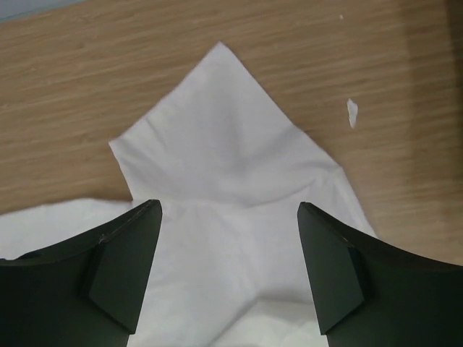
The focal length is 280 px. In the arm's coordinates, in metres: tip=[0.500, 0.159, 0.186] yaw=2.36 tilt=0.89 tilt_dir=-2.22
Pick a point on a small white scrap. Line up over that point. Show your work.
Small white scrap: at (351, 111)
Spot straight below the gripper: (254, 190)
Gap right in the picture ≈ 0.103 m
Gap up in the picture ≈ 0.085 m
Picture right, in the arm's axes = (cos(yaw), sin(yaw)) = (cos(2.36), sin(2.36)) = (-0.710, 0.704)
Picture up, in the arm's axes = (-sin(yaw), cos(yaw)) = (-0.704, -0.710)
Move = gap right × picture right + gap up × picture up = 0.103 × (-0.710, 0.704) + 0.085 × (-0.704, -0.710) = (-0.133, 0.012) m
New position = tip + move = (0.500, 0.159) + (-0.133, 0.012) = (0.367, 0.171) m
Length of the move = √((-0.133)² + 0.012²) = 0.134 m
Lined up before moving (within 0.02 m)? 0.134 ≥ 0.02, so no
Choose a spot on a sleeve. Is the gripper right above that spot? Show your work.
Sleeve: at (217, 152)
Spot straight below the gripper: (254, 190)
Gap right in the picture ≈ -0.042 m
Gap up in the picture ≈ 0.043 m
Picture right, in the arm's axes = (cos(yaw), sin(yaw)) = (cos(2.36), sin(2.36)) = (-0.710, 0.704)
Picture up, in the arm's axes = (-sin(yaw), cos(yaw)) = (-0.704, -0.710)
Move = gap right × picture right + gap up × picture up = -0.042 × (-0.710, 0.704) + 0.043 × (-0.704, -0.710) = (0.000, -0.060) m
New position = tip + move = (0.500, 0.159) + (0.000, -0.060) = (0.500, 0.099) m
Length of the move = √(0.000² + (-0.060)²) = 0.060 m
Lined up (within 0.02 m)? 0.060 ≥ 0.02, so no
